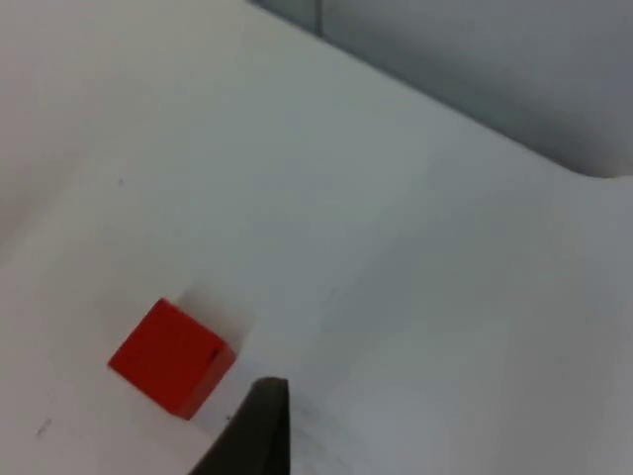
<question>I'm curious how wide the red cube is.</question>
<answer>5.9 cm</answer>
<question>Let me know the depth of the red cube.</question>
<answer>33.8 cm</answer>
